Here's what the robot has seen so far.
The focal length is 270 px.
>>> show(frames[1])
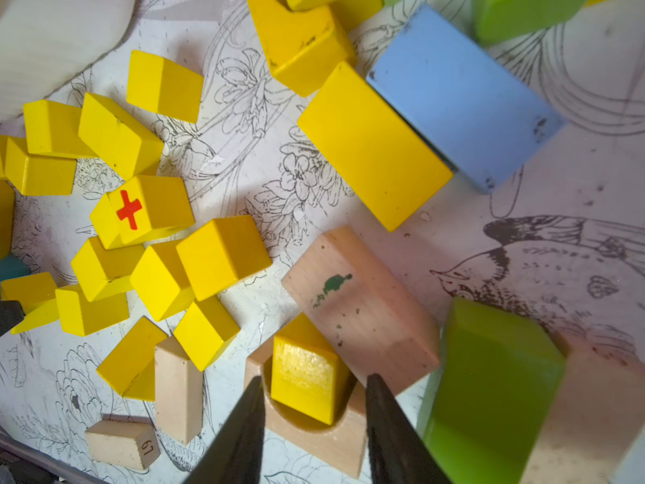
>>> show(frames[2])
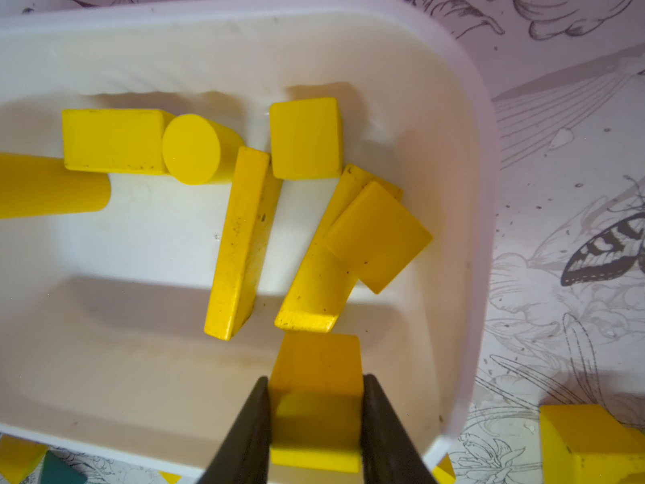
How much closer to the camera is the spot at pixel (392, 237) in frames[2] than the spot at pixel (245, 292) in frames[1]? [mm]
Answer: 53 millimeters.
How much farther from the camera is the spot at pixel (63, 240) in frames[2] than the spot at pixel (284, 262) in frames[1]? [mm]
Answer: 29 millimeters.
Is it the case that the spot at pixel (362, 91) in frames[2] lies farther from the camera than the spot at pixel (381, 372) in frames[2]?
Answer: No.
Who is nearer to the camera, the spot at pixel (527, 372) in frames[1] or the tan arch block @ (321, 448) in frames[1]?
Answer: The spot at pixel (527, 372) in frames[1].
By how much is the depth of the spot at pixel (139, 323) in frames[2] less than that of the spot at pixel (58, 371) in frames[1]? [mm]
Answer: 88 millimeters.
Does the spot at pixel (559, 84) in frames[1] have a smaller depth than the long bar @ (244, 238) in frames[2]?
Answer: Yes.
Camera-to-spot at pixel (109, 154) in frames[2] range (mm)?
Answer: Around 131 millimeters.
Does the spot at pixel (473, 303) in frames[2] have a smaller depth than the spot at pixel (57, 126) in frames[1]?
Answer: Yes.
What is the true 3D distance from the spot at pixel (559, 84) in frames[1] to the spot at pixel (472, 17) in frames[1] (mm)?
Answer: Around 37 millimeters.
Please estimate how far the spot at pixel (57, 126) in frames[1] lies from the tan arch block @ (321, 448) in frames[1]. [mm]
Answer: Around 235 millimeters.
